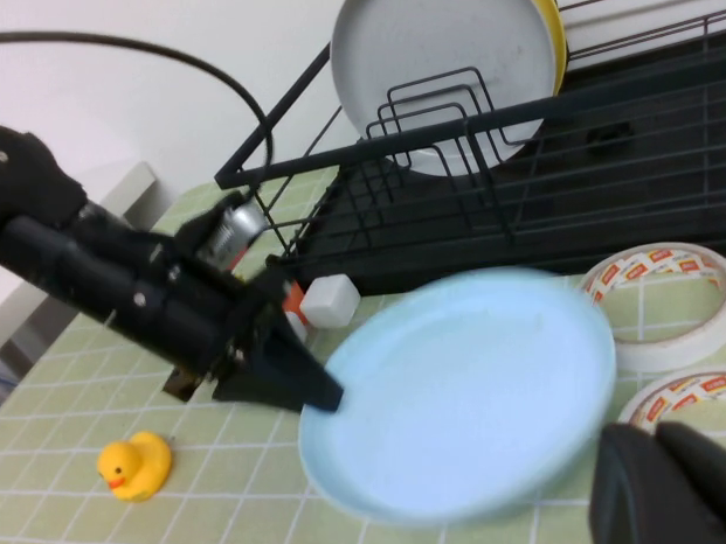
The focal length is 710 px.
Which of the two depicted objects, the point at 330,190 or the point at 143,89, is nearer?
the point at 330,190

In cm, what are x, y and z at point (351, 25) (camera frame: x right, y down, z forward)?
(-1.0, -20.7, 60.0)

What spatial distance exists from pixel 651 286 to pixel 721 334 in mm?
65

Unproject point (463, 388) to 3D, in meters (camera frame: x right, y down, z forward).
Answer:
(0.059, 0.068, 0.413)

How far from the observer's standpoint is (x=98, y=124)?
0.98 m

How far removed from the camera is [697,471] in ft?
0.32

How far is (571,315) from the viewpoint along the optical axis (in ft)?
1.31

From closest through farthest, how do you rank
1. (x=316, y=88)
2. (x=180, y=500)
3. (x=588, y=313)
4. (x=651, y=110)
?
(x=588, y=313) < (x=180, y=500) < (x=651, y=110) < (x=316, y=88)

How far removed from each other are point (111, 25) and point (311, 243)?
443 millimetres

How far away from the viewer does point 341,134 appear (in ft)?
2.71

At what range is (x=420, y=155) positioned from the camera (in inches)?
25.09

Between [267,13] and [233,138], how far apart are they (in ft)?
0.58

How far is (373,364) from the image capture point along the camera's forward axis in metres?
0.46

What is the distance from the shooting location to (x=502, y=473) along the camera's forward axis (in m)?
0.35

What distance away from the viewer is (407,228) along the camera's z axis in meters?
0.58

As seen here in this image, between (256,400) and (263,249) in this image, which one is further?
(263,249)

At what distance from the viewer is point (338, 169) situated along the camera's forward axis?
2.546ft

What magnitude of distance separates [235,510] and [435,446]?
0.474 ft

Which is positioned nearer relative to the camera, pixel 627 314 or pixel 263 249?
pixel 627 314

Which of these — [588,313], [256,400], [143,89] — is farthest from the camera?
[143,89]

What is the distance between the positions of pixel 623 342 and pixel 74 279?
0.30 m

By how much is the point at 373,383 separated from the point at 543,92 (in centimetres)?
28.1

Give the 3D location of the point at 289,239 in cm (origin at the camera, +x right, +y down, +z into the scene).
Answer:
(-7.3, -3.2, 69.9)
